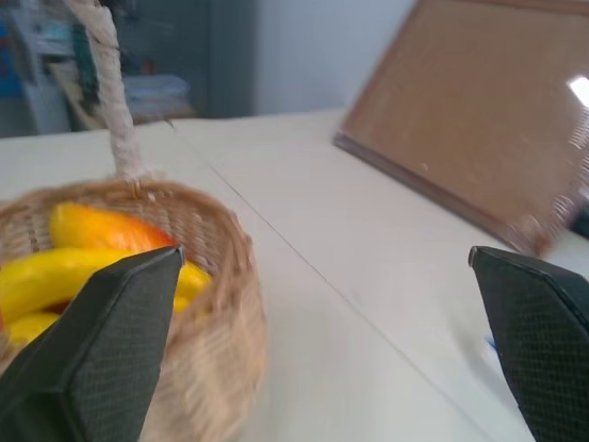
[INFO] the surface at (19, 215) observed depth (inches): 11.0
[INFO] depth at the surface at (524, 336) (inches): 3.1
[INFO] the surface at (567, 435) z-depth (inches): 2.6
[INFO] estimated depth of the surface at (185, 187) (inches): 11.6
